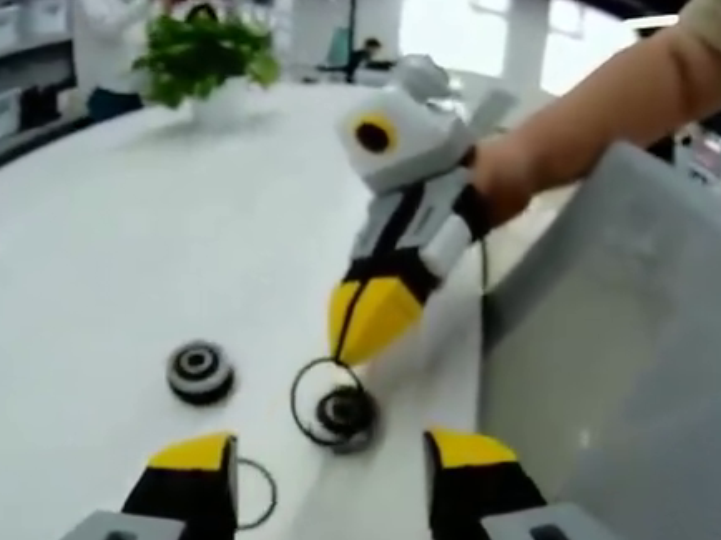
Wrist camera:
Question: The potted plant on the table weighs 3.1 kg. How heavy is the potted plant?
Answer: 3.1 kg

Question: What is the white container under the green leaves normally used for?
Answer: Holding a plant

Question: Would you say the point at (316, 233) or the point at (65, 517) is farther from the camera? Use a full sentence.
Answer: Comparing the point at (316, 233) with the point at (65, 517), the object at greater depth is the point at (316, 233).

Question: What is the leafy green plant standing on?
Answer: The white table

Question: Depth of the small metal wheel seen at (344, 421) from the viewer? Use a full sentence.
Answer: The camera sees the small metal wheel seen at (344, 421) at a depth of 0.179 m.

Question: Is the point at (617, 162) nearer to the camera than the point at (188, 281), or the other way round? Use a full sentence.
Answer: Between the point at (188, 281) and the point at (617, 162), the one more in the foreground is the point at (617, 162).

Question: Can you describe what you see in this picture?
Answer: A person's arm reaches in with a grey, black and yellow gripper holding a thin black ring over one of two small round dark parts on a white table, with a green potted plant further back and my own yellow-tipped fingers in front.

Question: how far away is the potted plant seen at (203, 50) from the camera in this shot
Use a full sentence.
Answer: The camera is separated from the potted plant seen at (203, 50) by 0.597 m.

